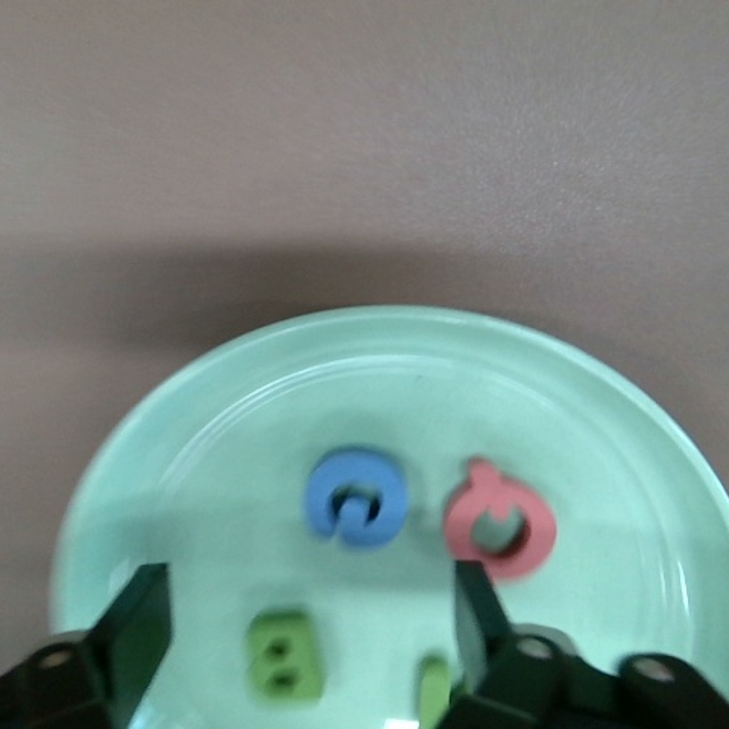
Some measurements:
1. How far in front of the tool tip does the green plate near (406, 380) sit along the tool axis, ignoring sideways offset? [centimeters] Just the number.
1.3
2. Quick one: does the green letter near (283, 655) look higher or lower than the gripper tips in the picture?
Lower.
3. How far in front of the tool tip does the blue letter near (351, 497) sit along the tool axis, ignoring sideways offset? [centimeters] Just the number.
1.9
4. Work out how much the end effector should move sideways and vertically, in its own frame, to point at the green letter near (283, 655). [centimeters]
left: 1.1 / down: 3.6
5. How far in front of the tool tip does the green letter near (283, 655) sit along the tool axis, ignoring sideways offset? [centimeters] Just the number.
2.1
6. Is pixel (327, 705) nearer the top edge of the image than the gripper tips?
No.
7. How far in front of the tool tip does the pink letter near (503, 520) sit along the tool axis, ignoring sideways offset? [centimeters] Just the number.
1.4
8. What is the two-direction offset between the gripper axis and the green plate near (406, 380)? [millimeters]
right: 27 / up: 55
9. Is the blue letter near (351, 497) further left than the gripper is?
No.
